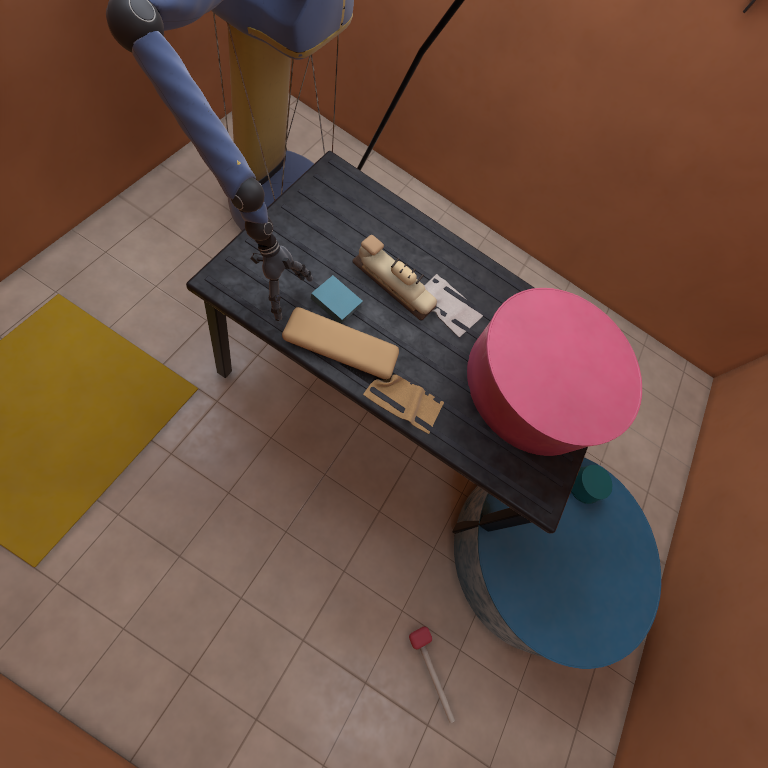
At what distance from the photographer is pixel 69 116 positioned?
194.0 cm

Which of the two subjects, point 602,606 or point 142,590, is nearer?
point 142,590

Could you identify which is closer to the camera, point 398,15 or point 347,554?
point 347,554

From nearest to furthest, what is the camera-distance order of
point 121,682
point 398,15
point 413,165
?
point 121,682 → point 398,15 → point 413,165

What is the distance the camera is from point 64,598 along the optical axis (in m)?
1.745

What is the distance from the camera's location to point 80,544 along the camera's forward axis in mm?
1821

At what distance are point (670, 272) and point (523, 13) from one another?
1.504m

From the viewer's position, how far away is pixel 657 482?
2587mm

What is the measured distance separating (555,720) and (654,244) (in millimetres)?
2361

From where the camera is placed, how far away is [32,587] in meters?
1.733

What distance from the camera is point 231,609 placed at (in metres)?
1.863

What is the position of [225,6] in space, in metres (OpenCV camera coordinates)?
(-0.537, -1.279, 1.594)

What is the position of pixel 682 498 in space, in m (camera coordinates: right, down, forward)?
(1.642, 0.630, 2.587)

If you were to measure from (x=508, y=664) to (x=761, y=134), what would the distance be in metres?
2.473

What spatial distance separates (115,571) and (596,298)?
2.949 m

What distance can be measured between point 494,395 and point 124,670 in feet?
5.415

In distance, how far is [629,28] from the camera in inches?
75.17

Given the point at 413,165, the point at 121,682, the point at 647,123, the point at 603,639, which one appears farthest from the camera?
the point at 413,165

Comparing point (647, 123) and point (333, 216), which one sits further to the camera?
point (647, 123)

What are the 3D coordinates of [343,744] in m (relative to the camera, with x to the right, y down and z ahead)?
(-0.154, 1.369, 1.786)

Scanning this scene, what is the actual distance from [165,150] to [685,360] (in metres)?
3.324

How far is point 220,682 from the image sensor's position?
5.790 ft

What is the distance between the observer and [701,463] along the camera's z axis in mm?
2620
